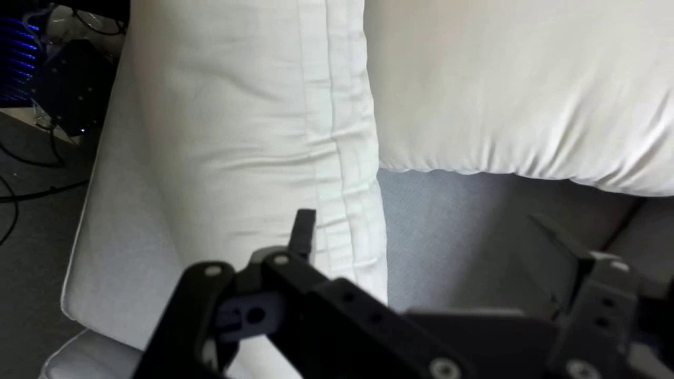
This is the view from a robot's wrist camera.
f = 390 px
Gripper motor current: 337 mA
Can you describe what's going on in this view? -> The camera looks down at a light grey sofa or padded seat with white cushions on it. Black gripper parts reach in along the bottom, and dark equipment with cables and a blue glow sits in the upper left corner.
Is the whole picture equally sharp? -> No, parts of the gripper close to the camera look blurry, especially at the lower right.
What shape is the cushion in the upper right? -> It looks like a plump rectangle with softly rounded edges.
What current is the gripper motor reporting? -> 337 mA
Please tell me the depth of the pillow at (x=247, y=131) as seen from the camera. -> 0.227 metres.
